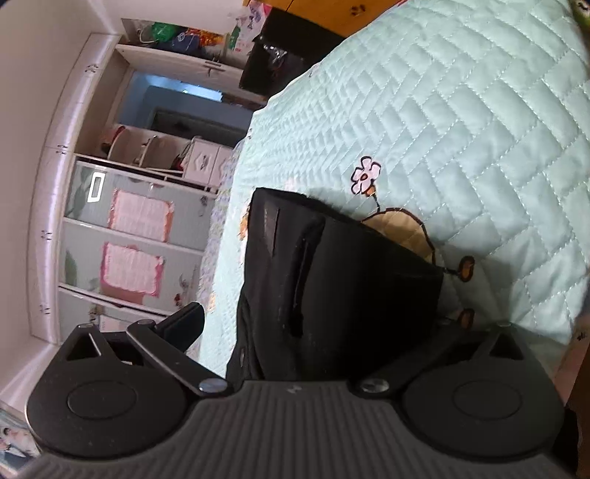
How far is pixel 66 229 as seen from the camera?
6.565 feet

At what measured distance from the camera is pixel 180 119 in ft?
9.777

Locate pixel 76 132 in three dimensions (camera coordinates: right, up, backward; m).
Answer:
(-2.099, 1.062, -1.831)

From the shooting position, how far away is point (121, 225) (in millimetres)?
2209

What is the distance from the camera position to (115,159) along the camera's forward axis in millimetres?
2168

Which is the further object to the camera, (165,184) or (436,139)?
(165,184)

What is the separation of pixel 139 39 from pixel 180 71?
1.934 feet

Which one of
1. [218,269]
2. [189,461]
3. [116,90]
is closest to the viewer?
[189,461]

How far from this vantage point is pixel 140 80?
8.089ft

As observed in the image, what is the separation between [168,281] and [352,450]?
273.1cm

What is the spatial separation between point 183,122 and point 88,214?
1.643 metres

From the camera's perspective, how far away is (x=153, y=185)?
2252 mm

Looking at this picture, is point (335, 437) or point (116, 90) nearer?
point (335, 437)

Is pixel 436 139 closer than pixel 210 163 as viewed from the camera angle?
Yes

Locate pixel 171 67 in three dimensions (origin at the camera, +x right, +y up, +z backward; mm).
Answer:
(-1234, 1730, -2101)

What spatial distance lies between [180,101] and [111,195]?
1563mm

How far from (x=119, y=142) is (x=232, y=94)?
1.350 metres

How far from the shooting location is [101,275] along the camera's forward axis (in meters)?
2.204

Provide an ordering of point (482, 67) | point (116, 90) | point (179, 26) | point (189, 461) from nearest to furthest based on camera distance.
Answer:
1. point (189, 461)
2. point (482, 67)
3. point (179, 26)
4. point (116, 90)

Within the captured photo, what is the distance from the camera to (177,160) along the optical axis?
2404 millimetres

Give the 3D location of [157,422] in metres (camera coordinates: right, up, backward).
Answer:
(-0.029, -0.037, -0.043)

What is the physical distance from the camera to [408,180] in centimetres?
14.6

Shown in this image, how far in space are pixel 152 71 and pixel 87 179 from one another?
1.364m
